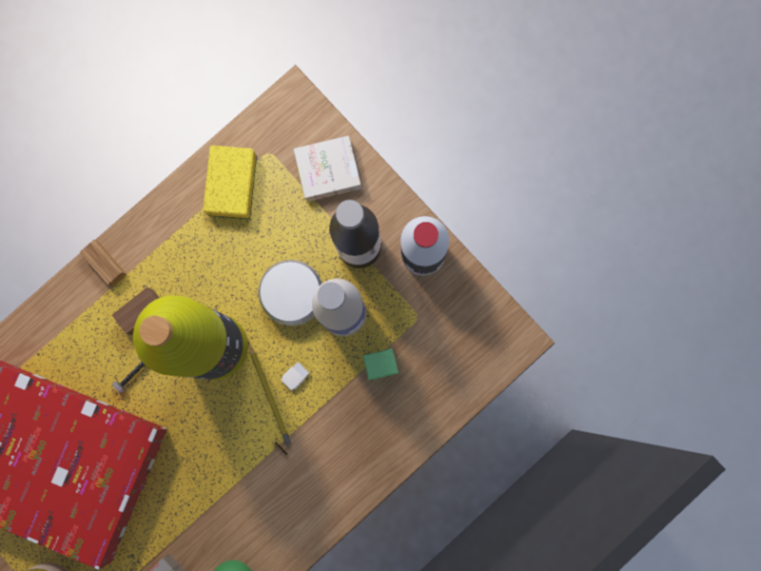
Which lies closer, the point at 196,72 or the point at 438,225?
the point at 438,225

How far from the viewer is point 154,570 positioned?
1189 millimetres

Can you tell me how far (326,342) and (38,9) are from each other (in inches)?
47.71

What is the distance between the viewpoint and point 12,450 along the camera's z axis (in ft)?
3.913

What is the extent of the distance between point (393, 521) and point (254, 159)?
0.901 m

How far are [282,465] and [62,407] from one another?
0.953 ft

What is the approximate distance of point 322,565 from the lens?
6.118 ft

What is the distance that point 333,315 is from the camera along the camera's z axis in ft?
3.553

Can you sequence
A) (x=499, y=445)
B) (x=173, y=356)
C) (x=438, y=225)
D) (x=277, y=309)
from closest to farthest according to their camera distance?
(x=173, y=356) → (x=438, y=225) → (x=277, y=309) → (x=499, y=445)

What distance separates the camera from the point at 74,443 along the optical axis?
3.910ft

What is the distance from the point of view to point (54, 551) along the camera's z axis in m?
1.230

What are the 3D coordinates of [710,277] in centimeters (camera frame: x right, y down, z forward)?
(67.1, -1.6, 191.4)

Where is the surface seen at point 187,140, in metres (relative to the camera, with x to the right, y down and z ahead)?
(-0.405, -0.305, 1.974)

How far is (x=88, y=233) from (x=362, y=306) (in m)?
1.010

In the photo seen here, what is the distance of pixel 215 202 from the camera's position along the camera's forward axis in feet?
4.093

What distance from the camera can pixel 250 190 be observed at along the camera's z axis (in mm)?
1260

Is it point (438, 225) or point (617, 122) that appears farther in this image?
point (617, 122)

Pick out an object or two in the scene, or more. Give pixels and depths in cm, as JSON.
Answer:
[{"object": "bottle", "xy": [356, 234], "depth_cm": 108.7}, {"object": "block", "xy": [380, 364], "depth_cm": 122.1}]
